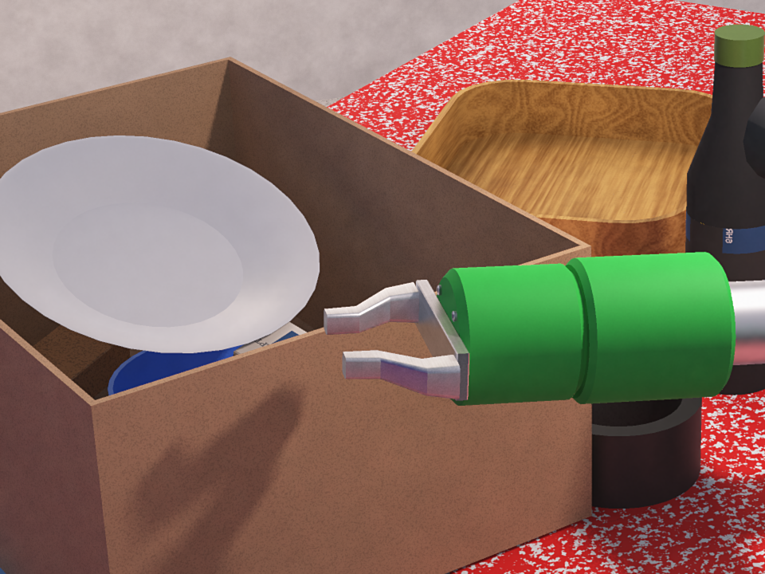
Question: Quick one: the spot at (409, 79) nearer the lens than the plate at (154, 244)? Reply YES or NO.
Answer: NO

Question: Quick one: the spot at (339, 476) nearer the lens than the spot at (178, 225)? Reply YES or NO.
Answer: YES

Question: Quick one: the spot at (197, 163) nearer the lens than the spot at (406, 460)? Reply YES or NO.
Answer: NO

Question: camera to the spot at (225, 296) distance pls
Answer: 1.32m

